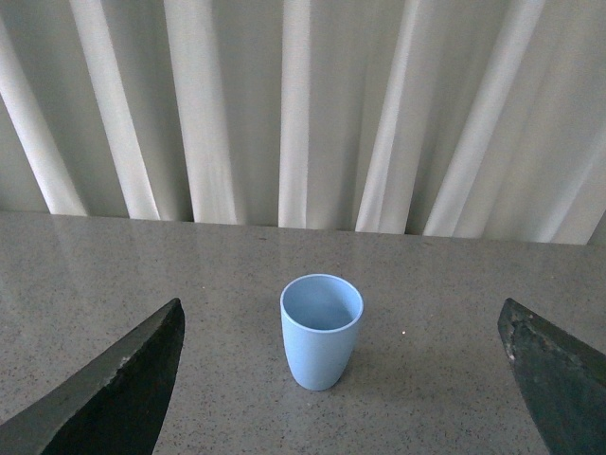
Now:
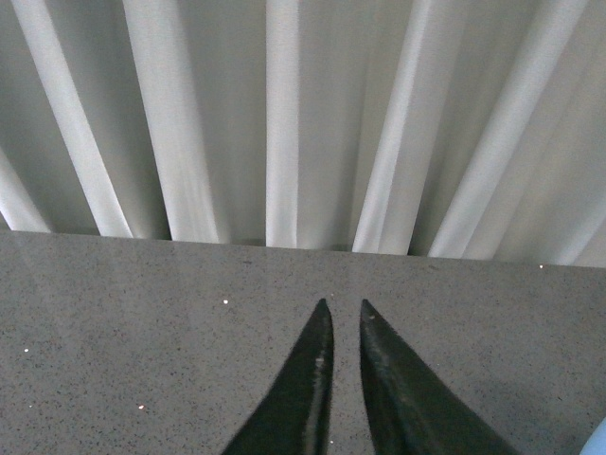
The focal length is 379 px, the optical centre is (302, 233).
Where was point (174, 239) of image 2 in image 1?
[197, 221]
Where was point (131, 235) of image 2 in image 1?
[158, 218]
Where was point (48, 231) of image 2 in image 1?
[85, 215]
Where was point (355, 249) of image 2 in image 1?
[358, 228]
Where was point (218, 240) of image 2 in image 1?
[236, 221]
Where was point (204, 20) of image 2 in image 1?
[231, 27]
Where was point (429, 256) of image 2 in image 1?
[423, 234]
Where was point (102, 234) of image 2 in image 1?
[133, 217]
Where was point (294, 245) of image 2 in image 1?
[304, 225]
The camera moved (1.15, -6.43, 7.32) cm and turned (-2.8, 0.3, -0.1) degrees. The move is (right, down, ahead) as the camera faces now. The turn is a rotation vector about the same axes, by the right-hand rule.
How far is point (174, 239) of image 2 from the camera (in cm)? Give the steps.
Match in image 1: (197, 221)
Lens distortion: small
Corrected for the turn = (197, 221) rotated by (2.8, -0.3, 0.1) degrees = (195, 202)
Parallax in y = 202 - 239 = -37 px
Pixels from centre = 202 - 233 = -31 px
Depth = (focal length * move down - pixels from centre * move ahead) / parallax = (379 * (-6.43) - (-31) * 7.32) / (-37) = (-2436.97 - (-226.92)) / (-37) = -2210.05 / (-37) = 59.7 cm
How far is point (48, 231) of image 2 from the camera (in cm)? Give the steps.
Match in image 1: (85, 215)
Lens distortion: small
Corrected for the turn = (85, 215) rotated by (2.8, -0.3, 0.1) degrees = (82, 196)
Parallax in y = 196 - 231 = -35 px
Pixels from centre = 196 - 233 = -37 px
Depth = (focal length * move down - pixels from centre * move ahead) / parallax = (379 * (-6.43) - (-37) * 7.32) / (-35) = (-2436.97 - (-270.84)) / (-35) = -2166.13 / (-35) = 61.9 cm
